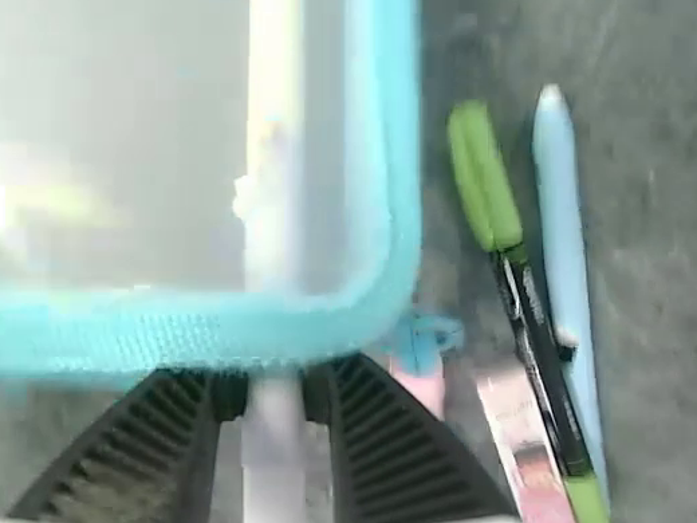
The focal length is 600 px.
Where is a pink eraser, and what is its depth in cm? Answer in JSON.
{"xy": [519, 452], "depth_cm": 18.6}
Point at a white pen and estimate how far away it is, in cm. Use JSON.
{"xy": [274, 476], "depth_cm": 13.0}
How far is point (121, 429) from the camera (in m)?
0.09
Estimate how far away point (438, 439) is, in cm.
9.5
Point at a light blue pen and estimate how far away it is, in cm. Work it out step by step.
Pixel: (568, 290)
Endpoints: (550, 299), (588, 295)
Size in the image = sqrt((588 - 550)^2 + (299 - 295)^2) = 38 px
Real size ≈ 1.2 cm
Depth = focal length * real size / size in the image = 600 * 1.2 / 38 = 18.9 cm
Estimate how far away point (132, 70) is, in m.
0.18
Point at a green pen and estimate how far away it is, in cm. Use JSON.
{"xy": [516, 318], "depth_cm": 18.4}
